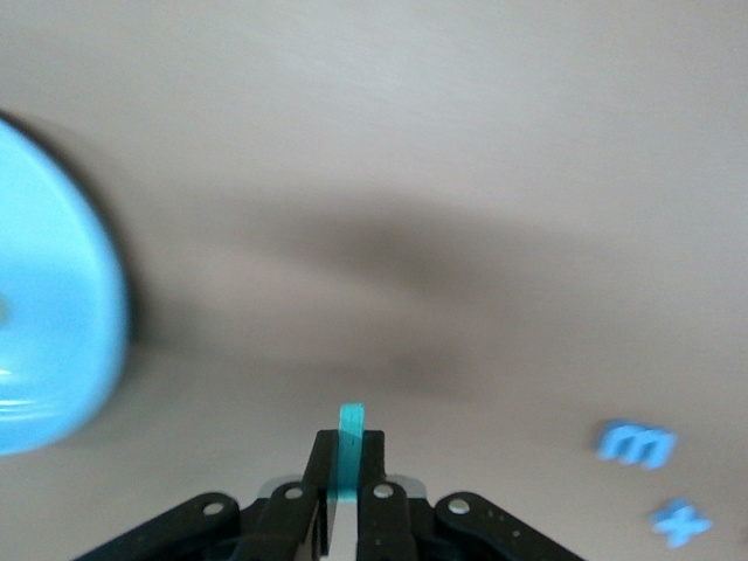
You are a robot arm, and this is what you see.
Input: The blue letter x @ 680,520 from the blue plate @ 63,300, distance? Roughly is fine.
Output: Around 38 cm.
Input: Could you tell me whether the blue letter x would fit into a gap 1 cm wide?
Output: no
